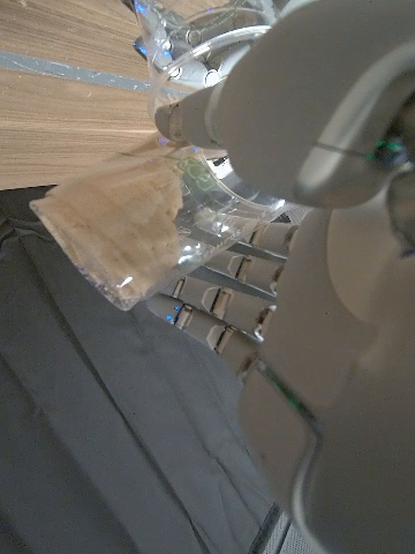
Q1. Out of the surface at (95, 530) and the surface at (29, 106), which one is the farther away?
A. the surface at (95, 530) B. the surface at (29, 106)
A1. A

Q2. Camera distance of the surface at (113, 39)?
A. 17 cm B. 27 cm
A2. B

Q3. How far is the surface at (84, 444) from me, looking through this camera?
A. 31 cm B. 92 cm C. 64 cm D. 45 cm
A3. D

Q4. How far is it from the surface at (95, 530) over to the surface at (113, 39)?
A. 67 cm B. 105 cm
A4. A

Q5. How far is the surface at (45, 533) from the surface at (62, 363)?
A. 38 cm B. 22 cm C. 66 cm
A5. B

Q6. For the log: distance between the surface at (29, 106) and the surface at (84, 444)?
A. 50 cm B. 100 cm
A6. A

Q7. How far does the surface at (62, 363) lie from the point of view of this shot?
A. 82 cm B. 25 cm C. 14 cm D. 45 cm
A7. D

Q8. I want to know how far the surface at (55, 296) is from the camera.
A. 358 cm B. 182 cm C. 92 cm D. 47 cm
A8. D

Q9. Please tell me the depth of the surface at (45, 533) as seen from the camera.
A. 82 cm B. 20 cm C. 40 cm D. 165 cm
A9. C

